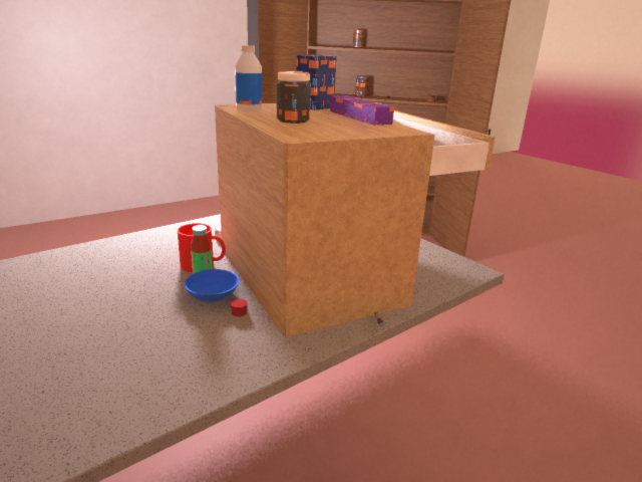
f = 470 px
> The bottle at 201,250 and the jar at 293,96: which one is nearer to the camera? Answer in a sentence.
The bottle at 201,250 and the jar at 293,96 differ in depth, and the closer of them is the jar.
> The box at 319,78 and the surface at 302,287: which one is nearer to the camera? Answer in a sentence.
The box at 319,78 and the surface at 302,287 differ in depth, and the closer of them is the surface at 302,287.
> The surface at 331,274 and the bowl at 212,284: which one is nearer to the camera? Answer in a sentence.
The surface at 331,274 and the bowl at 212,284 differ in depth, and the closer of them is the surface at 331,274.
